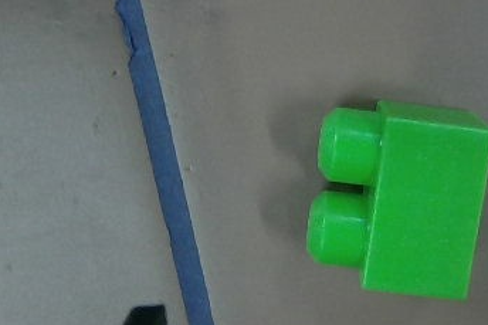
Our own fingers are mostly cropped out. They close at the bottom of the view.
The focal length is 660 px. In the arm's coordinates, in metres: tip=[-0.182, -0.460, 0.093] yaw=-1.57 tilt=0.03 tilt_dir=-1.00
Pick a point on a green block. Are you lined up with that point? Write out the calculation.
Green block: pixel (416, 158)
Spot straight below the gripper: (345, 225)
Gap right in the picture ~ 0.024 m
Gap up in the picture ~ 0.025 m
Picture right, in the arm's axes = (cos(yaw), sin(yaw)) = (cos(-1.57), sin(-1.57)) = (0.001, -1.000)
Picture up, in the arm's axes = (-sin(yaw), cos(yaw)) = (1.000, 0.001)
Move = gap right * picture right + gap up * picture up = 0.024 * (0.001, -1.000) + 0.025 * (1.000, 0.001) = (0.025, -0.024) m
Goal = tip + move = (-0.182, -0.460) + (0.025, -0.024) = (-0.157, -0.484) m
Length of the move = sqrt(0.025**2 + (-0.024)**2) = 0.035 m
Lined up (within 0.02 m)? 0.035 >= 0.02, so no
